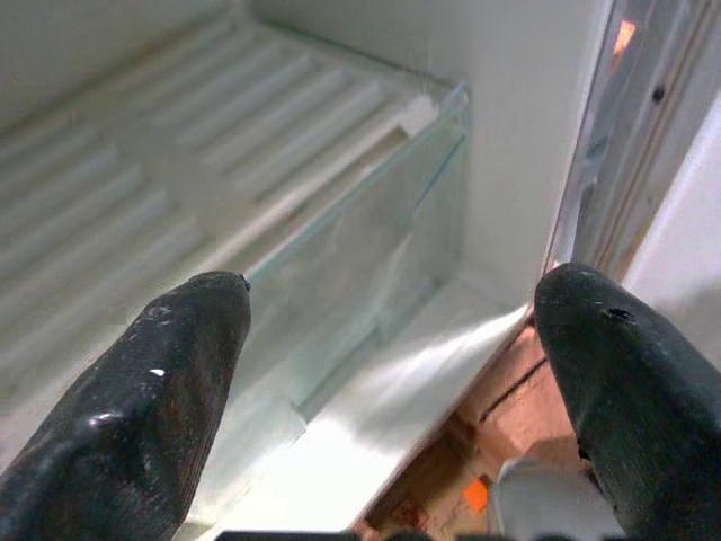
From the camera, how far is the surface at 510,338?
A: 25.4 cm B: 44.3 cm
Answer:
B: 44.3 cm
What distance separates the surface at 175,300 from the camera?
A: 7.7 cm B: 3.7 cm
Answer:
A: 7.7 cm
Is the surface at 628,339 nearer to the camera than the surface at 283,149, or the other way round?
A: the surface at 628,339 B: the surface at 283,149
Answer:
A: the surface at 628,339
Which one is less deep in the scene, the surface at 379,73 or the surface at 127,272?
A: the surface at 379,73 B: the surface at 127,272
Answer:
B: the surface at 127,272
